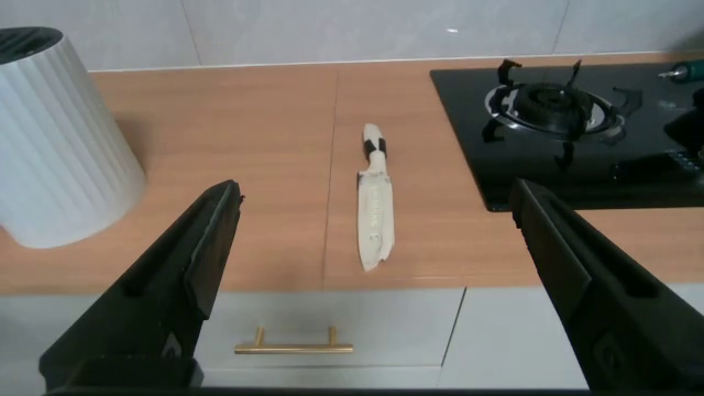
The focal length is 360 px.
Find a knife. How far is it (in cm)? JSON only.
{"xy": [375, 237], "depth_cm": 35.3}
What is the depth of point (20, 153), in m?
0.357
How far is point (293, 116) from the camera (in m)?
0.537
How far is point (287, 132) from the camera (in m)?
0.502
